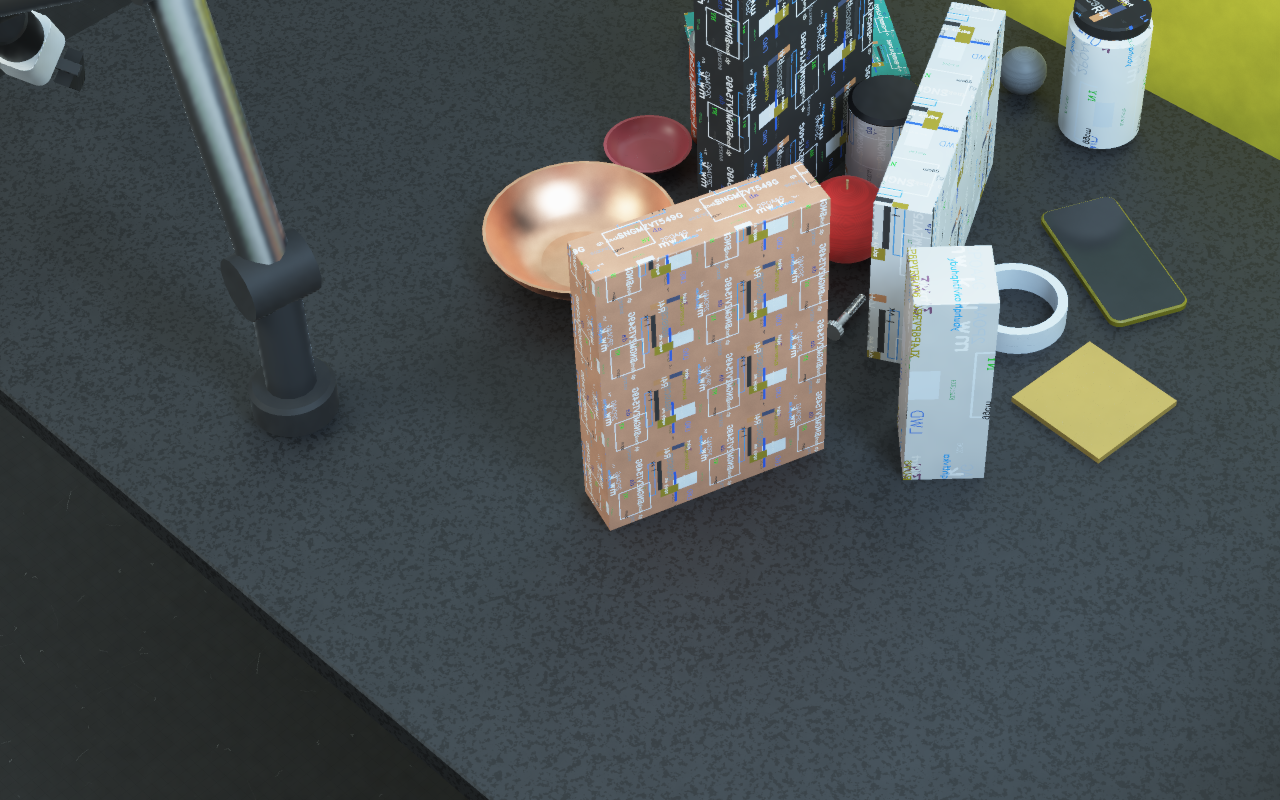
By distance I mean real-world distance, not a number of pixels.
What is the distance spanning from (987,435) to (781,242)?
271 mm

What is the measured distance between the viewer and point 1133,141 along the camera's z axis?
2473 mm

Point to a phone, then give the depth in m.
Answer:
(1113,262), 2.343 m

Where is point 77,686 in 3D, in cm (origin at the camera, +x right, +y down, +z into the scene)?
(-64.2, 32.7, 289.9)

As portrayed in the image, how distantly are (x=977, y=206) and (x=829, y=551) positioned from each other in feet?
1.487

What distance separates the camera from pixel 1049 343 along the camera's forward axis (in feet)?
7.481

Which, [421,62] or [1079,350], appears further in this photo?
[421,62]

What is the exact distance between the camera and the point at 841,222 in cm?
231.2

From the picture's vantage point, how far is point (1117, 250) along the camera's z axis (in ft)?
7.724

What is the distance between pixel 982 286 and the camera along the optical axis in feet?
6.684

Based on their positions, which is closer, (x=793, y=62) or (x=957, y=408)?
(x=957, y=408)

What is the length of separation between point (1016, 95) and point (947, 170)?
1.268ft

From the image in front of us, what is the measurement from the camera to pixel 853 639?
2.058m

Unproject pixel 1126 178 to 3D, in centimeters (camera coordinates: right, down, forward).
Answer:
(46.6, -21.2, 243.6)

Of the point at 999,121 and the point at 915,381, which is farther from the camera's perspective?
the point at 999,121

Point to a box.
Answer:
[947,361]

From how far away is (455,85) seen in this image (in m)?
2.568

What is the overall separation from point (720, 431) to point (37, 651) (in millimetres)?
1145

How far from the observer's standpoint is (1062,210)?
2.395m
